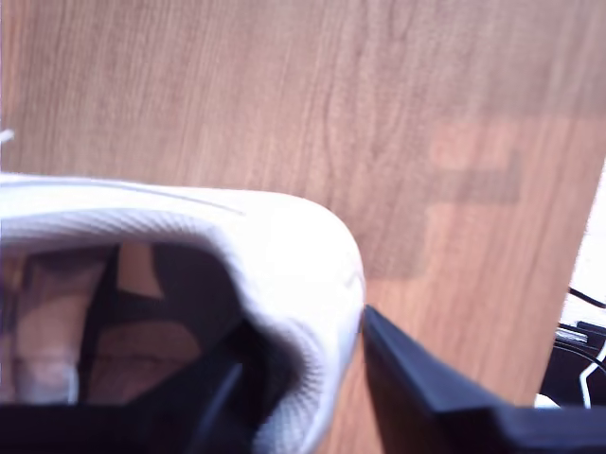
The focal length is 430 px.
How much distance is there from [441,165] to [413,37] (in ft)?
0.18

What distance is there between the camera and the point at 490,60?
17.9cm

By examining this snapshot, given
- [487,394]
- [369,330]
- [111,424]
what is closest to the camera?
[111,424]

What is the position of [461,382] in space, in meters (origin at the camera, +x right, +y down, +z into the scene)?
(0.031, 0.031, 0.087)

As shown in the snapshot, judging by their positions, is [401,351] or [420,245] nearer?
[401,351]

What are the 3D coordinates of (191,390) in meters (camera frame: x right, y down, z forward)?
(-0.023, 0.032, 0.084)

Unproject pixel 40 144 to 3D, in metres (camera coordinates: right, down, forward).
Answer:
(-0.120, -0.037, 0.193)

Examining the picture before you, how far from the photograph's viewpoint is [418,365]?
0.09m

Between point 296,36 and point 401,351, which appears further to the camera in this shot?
point 296,36

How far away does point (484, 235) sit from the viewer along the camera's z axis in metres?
0.18

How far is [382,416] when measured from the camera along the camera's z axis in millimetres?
109

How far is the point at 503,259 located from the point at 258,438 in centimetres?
13.0

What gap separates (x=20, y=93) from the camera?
0.630 ft

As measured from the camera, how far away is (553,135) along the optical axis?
0.587 ft

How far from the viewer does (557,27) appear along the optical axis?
0.18 meters

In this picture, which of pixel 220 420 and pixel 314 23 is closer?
pixel 220 420

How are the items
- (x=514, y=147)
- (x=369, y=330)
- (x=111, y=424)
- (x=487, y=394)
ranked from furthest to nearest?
(x=514, y=147) → (x=369, y=330) → (x=487, y=394) → (x=111, y=424)

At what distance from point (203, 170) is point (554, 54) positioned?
0.507 feet

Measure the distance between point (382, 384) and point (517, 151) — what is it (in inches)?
4.83

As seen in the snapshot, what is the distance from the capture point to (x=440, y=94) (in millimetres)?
182

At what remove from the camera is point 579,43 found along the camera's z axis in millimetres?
176

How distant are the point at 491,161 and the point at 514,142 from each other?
0.01m

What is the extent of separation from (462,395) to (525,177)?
128 millimetres
